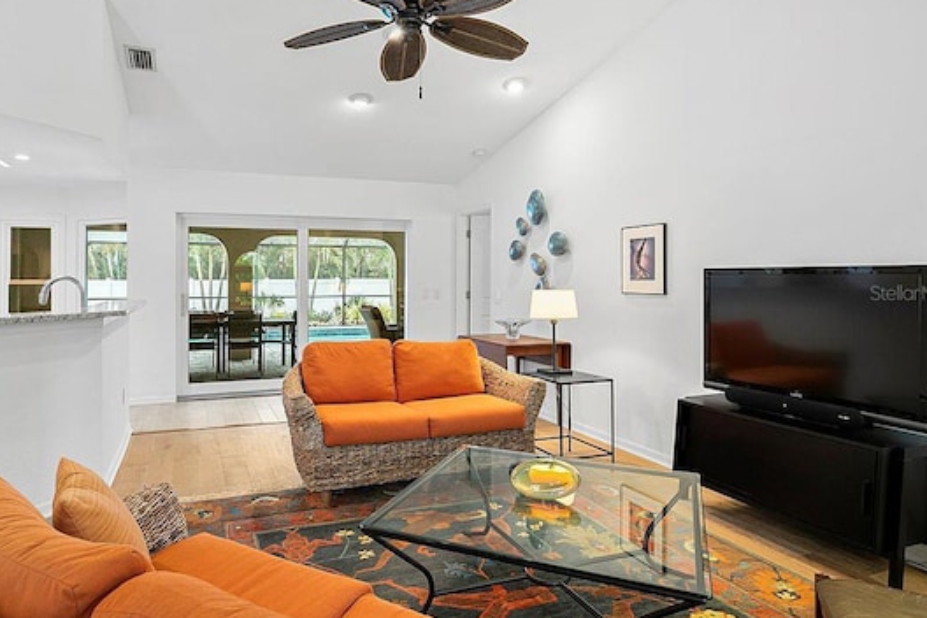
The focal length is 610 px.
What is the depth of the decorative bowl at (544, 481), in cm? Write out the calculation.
Opposite edges: (509, 475), (579, 484)
True span: about 29.1 cm
Span in pixels = sqrt((579 - 509)^2 + (484 - 475)^2) = 71 px
Depth = focal length * true span / span in pixels = 610 * 29.1 / 71 = 250.0 cm
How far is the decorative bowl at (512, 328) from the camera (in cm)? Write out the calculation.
Opposite edges: (495, 323), (529, 323)
True span: about 30.0 cm
Span in pixels = 529 - 495 = 34 px
Depth = focal length * true span / span in pixels = 610 * 30.0 / 34 = 538.2 cm
